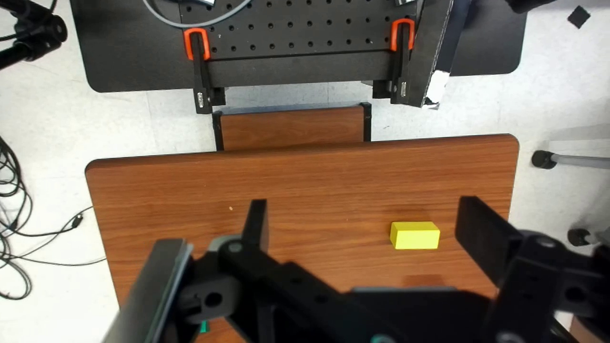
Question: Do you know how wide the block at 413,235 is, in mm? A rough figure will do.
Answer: approximately 38 mm

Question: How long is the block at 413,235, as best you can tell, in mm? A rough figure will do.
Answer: approximately 67 mm

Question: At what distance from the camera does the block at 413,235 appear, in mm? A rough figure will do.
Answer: approximately 492 mm

